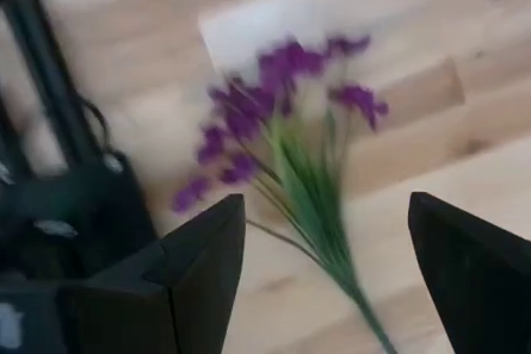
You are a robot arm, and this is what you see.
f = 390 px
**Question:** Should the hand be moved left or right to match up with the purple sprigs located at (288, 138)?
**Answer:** left

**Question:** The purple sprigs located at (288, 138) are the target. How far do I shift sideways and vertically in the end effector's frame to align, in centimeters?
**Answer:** left 1.7 and down 4.6

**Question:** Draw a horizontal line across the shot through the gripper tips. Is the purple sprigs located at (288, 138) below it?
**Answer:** no

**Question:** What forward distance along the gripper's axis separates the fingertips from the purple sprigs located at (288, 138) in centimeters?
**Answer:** 19.4

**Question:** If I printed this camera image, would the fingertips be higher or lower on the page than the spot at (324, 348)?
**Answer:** higher

